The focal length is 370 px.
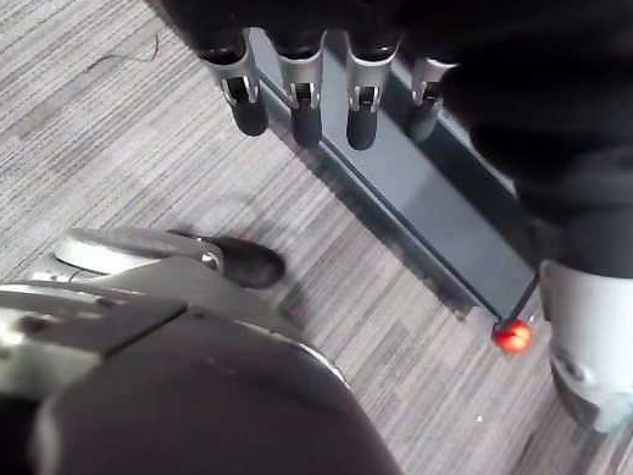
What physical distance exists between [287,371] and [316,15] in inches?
4.60

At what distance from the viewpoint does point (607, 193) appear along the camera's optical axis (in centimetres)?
5.6

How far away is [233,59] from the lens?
0.12 m

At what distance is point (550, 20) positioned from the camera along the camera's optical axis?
0.147 feet

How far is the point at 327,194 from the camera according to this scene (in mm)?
626

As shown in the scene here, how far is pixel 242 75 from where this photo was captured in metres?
0.13

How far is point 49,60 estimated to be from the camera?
546 mm

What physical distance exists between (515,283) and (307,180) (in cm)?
35.9

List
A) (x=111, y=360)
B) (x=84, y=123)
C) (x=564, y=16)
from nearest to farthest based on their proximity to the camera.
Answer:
(x=564, y=16)
(x=111, y=360)
(x=84, y=123)

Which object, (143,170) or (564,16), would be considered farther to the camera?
(143,170)

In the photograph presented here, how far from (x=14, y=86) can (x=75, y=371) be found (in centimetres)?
60.0

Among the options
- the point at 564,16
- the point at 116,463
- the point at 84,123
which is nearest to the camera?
the point at 564,16

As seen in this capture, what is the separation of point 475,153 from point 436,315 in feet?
0.95

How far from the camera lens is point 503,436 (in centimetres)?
64.8

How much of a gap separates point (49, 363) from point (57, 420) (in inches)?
0.95

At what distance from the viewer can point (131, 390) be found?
0.347ft

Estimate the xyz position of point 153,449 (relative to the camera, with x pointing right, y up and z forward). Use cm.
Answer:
(-3.7, -4.8, 8.9)

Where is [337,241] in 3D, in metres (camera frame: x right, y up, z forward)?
(0.036, -0.005, 0.624)

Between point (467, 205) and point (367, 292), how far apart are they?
220 mm

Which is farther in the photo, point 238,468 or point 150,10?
point 150,10

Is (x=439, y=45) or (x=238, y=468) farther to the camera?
(x=238, y=468)

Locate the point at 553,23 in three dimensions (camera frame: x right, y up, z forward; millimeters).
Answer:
(30, 27, 45)

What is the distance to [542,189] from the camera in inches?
2.49
